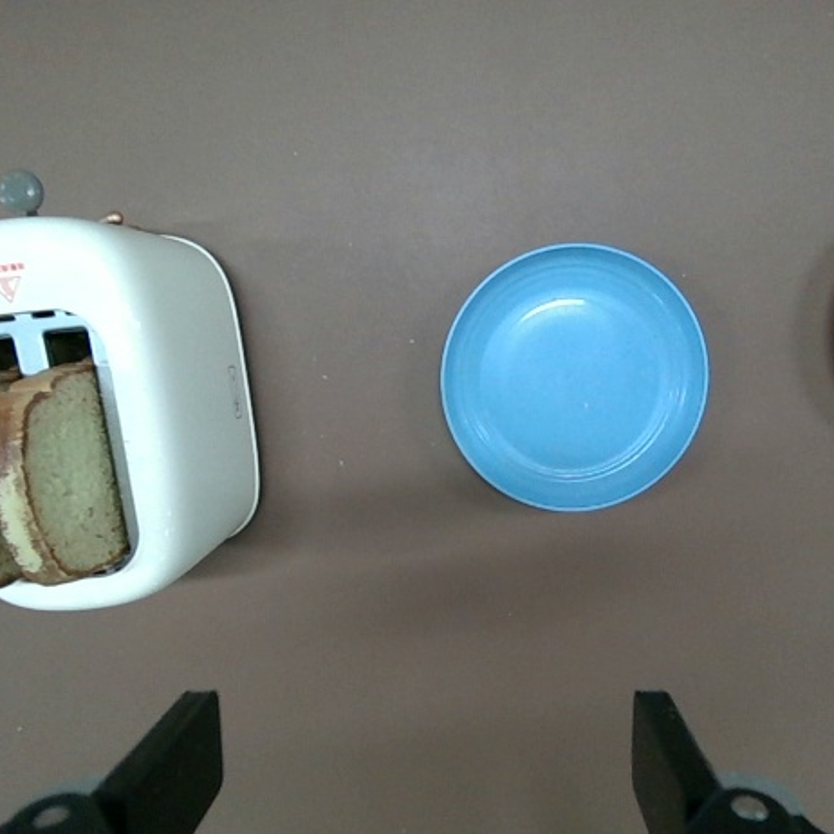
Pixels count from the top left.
How far back from the lens is the blue plate at column 573, row 383 (inches)? Roughly is fine. Leave out the unit.
Answer:
21
Width across the blue plate at column 573, row 383, please. Give it in inches. Roughly is fine. Leave out the unit.
Answer:
8
need distance the blue plate at column 573, row 383 to the slice at column 47, row 464
Give it in inches. Roughly is fine. Leave out the unit.
Answer:
14
